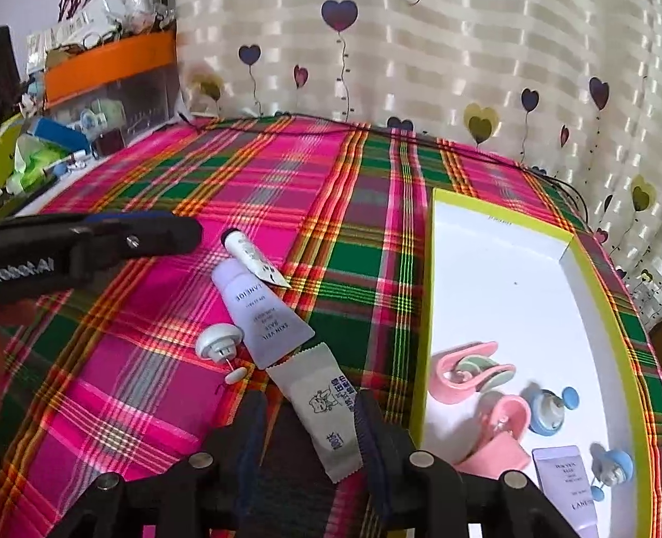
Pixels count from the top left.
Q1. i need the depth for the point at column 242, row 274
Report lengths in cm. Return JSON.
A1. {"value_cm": 18.5}

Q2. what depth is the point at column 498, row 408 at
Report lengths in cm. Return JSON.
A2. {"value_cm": 12.7}

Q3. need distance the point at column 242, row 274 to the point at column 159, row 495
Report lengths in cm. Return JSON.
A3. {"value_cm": 14.0}

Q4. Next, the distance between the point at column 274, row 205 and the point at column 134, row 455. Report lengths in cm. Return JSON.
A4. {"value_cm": 23.4}

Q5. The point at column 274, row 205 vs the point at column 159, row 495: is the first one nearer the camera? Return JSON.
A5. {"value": false}

